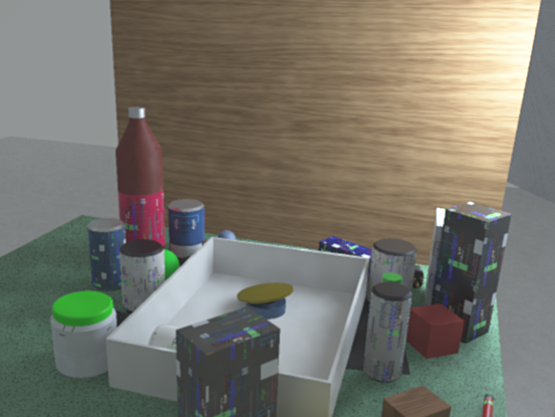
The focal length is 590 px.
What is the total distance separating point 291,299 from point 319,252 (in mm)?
101

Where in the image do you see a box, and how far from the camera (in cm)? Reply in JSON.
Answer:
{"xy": [471, 264], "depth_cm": 90.5}

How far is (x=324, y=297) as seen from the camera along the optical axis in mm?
1061

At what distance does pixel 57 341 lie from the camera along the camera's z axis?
77.9 cm

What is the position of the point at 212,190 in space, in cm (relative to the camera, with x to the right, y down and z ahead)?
(-17.3, -4.7, 155.5)

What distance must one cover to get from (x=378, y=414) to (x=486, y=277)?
0.962 feet

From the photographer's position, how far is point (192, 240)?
3.916 feet

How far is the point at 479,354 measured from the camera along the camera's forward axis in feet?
2.99

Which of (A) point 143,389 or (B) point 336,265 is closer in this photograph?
(A) point 143,389

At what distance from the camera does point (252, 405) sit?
64.5 centimetres

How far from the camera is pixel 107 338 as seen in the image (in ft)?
2.49

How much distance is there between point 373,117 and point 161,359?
0.84 meters

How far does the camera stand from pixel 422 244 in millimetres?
1437

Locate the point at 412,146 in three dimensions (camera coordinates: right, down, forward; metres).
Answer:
(0.307, -0.140, 1.376)

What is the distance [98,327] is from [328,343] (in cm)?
35.2

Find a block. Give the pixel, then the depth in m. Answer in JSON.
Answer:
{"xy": [434, 331], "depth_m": 0.877}

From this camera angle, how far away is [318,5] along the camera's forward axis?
53.00 inches
